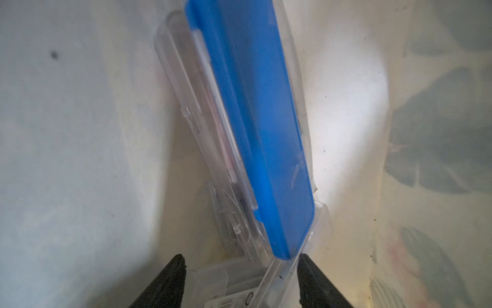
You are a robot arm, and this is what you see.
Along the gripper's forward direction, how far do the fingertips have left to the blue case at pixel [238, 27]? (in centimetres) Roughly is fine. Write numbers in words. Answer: Three centimetres
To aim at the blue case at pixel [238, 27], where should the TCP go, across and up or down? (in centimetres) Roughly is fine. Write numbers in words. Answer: Left by zero centimetres / up by ten centimetres
